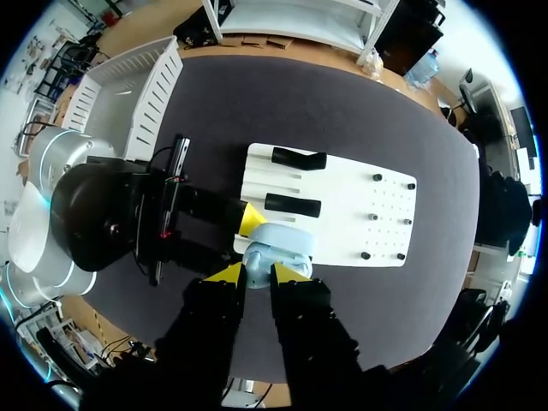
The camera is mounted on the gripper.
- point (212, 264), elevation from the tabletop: 12.9 cm
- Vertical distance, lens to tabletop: 25.5 cm
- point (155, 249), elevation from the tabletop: 13.2 cm
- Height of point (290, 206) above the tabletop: 3.1 cm
